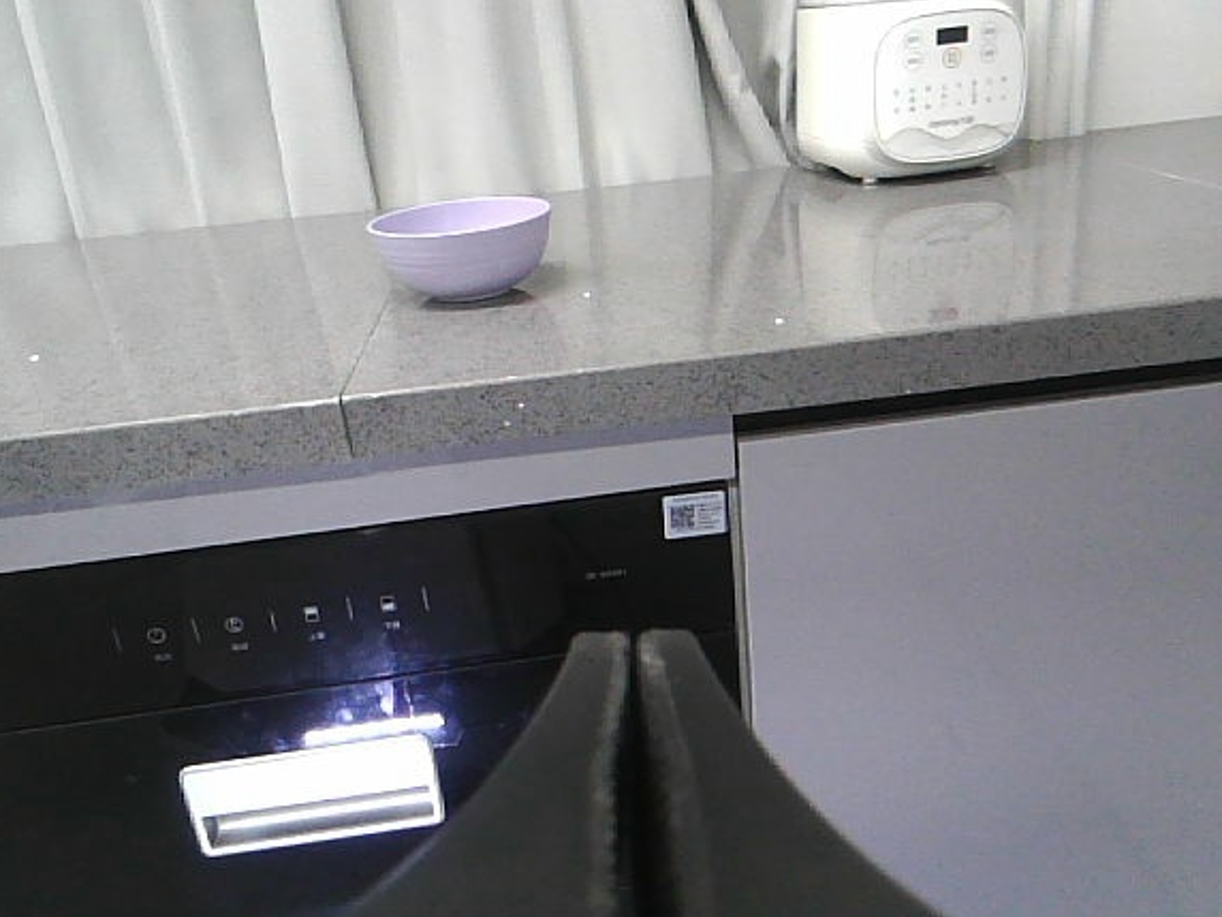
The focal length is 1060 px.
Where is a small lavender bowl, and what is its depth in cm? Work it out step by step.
Position in the image: (462, 249)
Opposite edges: (386, 258), (545, 241)
Apparent span = sqrt((545 - 386)^2 + (258 - 241)^2) = 160 px
True span: about 11.2 cm
Distance from the camera = focal length * true span / apparent span = 1060 * 11.2 / 160 = 74.2 cm
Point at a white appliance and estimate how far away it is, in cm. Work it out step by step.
Position in the image: (909, 50)
Opposite edges: (797, 72), (1026, 72)
Apparent span = 1026 - 797 = 229 px
True span: about 22.2 cm
Distance from the camera = focal length * true span / apparent span = 1060 * 22.2 / 229 = 102.8 cm
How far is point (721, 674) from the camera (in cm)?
72.4
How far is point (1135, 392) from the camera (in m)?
0.664
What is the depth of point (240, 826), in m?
0.742
